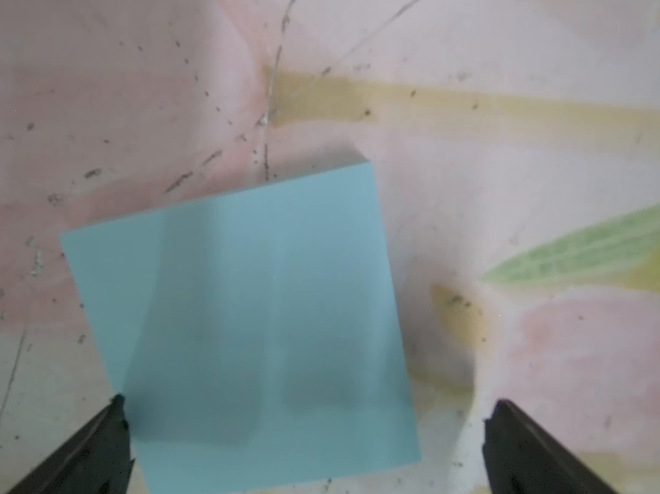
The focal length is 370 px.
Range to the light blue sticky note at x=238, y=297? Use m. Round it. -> 0.09 meters
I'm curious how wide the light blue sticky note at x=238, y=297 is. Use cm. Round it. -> 8 centimeters
